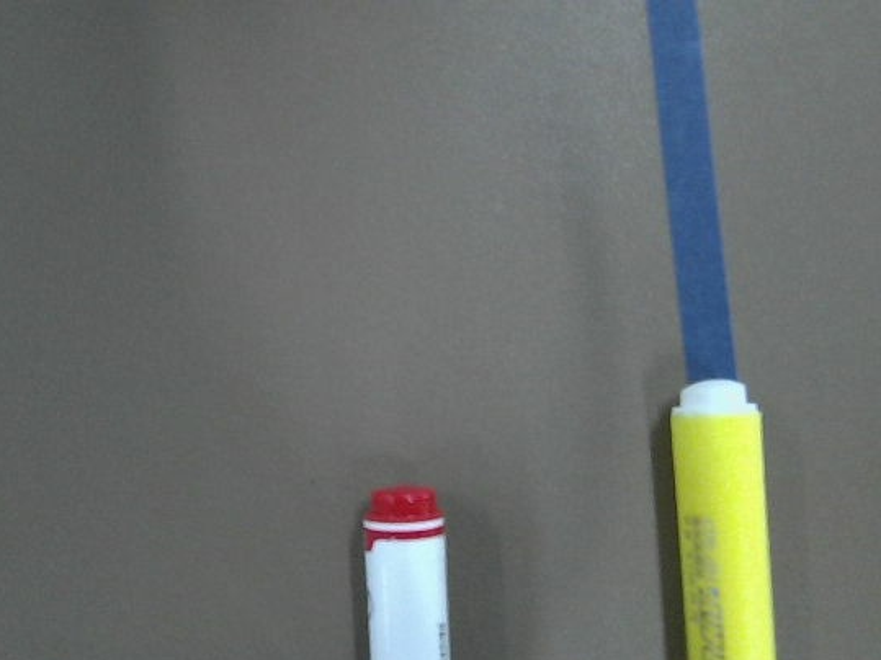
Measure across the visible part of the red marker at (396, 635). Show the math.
Actual size ≈ 1.5 cm
Edge pixels: (368, 637), (448, 634)
Size in pixels = sqrt((448 - 368)^2 + (637 - 634)^2) = 80 px
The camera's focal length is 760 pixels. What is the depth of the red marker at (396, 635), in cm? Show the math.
Distance from the camera = focal length * actual size / size in pixels = 760 * 1.5 / 80 = 14.2 cm
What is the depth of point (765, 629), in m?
0.14
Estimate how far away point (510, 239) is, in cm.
15.4
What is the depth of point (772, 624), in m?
0.14
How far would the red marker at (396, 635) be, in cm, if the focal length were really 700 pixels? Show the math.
Distance from the camera = focal length * actual size / size in pixels = 700 * 1.5 / 80 = 13.1 cm
